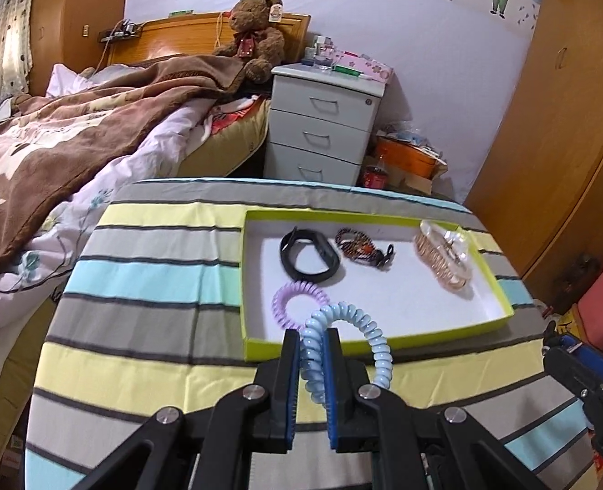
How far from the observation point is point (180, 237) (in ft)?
0.933

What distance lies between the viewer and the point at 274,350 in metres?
0.186

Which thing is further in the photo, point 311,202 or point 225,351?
point 311,202

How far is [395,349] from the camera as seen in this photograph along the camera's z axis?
0.224 meters

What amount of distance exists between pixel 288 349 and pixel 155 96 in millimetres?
1029

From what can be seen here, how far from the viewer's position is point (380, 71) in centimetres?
101.4

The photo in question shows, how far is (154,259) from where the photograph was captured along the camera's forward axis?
0.257 metres

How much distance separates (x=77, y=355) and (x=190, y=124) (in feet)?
2.242

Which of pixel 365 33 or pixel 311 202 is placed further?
pixel 365 33

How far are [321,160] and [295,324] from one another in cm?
92.1

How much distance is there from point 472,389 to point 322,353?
19.1 cm

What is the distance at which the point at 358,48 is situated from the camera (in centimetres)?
110.2

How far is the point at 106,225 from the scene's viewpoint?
0.921 ft

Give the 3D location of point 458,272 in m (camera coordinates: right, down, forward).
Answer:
(0.169, 0.027, 0.266)

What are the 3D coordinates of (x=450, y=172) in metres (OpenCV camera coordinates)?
(0.800, -0.405, 1.334)

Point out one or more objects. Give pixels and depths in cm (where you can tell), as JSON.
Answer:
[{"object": "beaded bracelet", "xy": [360, 247]}, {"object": "brown blanket", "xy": [41, 152]}, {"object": "purple coil tie", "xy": [298, 295]}, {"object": "wooden wardrobe", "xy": [587, 134]}, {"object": "green tray", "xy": [420, 339], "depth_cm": 20.9}, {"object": "striped cloth", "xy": [141, 279], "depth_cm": 23.6}]

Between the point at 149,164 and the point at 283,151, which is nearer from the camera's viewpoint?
the point at 149,164

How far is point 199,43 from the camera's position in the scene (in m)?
1.208
